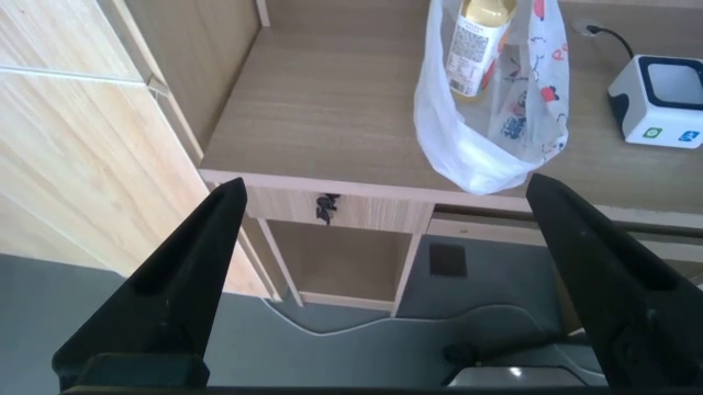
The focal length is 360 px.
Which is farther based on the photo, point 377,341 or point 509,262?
point 509,262

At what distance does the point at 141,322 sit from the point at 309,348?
3.474ft

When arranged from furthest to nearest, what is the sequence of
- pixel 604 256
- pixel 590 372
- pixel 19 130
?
pixel 590 372 → pixel 19 130 → pixel 604 256

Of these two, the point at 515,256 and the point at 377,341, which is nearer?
the point at 377,341

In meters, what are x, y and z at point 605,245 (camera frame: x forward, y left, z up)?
(0.094, -0.066, -0.011)

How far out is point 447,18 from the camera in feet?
1.612

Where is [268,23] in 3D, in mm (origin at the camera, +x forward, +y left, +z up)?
(664, 148, 330)

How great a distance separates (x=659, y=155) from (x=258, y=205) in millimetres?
583

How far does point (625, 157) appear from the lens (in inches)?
19.68

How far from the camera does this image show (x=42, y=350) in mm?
1055

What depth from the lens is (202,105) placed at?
1.706 ft

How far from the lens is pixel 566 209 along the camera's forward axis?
0.355ft

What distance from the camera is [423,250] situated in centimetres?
121.6

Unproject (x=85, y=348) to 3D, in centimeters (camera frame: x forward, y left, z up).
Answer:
(7.0, 5.0, -2.7)

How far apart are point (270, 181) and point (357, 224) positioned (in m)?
0.170

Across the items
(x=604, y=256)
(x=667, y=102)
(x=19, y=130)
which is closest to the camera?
(x=604, y=256)

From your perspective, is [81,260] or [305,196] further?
[81,260]

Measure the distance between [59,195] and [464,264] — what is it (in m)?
1.069

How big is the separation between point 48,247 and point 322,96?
941 millimetres

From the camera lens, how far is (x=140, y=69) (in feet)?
1.329

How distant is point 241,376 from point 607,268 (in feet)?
3.609

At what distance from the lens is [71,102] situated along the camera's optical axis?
1.516 ft

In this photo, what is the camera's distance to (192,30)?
47.3 cm
